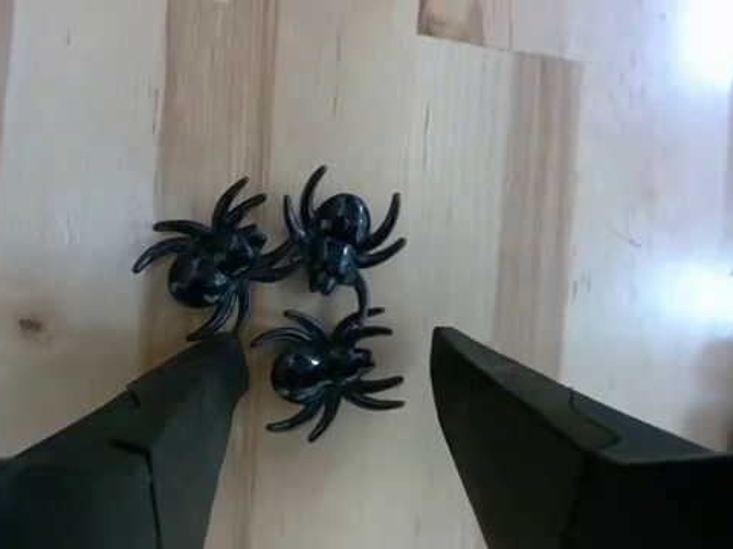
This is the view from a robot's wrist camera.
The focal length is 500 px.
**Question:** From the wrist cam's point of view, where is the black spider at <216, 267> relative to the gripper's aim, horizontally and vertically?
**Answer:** 26 millimeters to the left and 23 millimeters up, roughly.

